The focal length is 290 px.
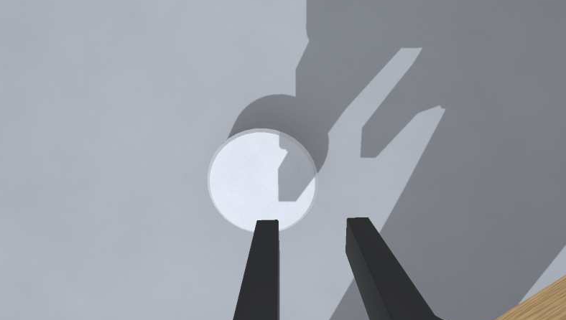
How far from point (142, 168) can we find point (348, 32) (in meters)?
0.121

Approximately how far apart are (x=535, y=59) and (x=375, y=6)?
0.077 meters

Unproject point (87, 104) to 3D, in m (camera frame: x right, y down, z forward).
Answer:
(-0.097, -0.028, 0.140)

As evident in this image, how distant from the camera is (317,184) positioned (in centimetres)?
12.4

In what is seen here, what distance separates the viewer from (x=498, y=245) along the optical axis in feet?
0.511

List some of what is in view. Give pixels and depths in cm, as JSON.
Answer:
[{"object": "cylinder", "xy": [263, 176], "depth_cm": 12.2}]

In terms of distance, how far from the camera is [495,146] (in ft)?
0.464

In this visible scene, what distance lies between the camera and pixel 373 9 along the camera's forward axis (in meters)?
0.126

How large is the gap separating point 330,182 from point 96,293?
153mm

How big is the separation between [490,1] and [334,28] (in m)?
0.068

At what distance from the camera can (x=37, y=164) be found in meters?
0.149

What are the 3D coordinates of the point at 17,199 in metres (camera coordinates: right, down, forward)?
(-0.145, 0.021, 0.155)

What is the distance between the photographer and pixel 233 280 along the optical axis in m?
0.166

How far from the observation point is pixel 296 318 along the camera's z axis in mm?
172

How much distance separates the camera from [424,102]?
136 mm
